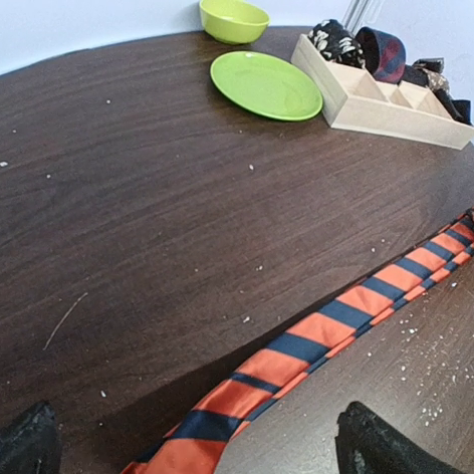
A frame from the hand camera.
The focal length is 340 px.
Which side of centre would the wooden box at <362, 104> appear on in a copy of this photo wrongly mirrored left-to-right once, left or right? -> Left.
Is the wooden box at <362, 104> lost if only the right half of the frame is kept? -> No.
